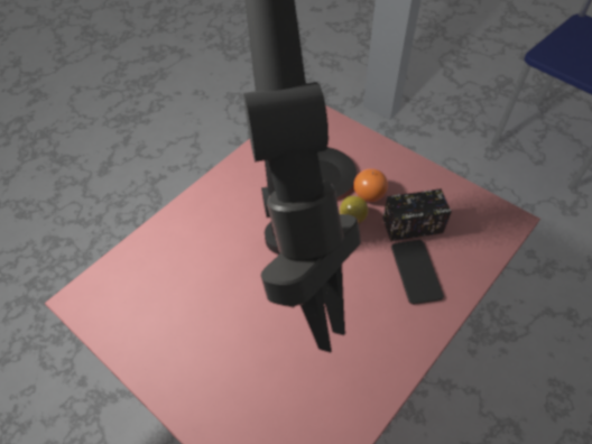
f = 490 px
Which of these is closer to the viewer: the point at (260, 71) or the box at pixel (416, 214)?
point at (260, 71)
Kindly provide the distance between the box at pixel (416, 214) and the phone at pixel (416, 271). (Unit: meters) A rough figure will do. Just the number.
0.12
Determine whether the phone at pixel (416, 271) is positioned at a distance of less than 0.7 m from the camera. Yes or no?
No
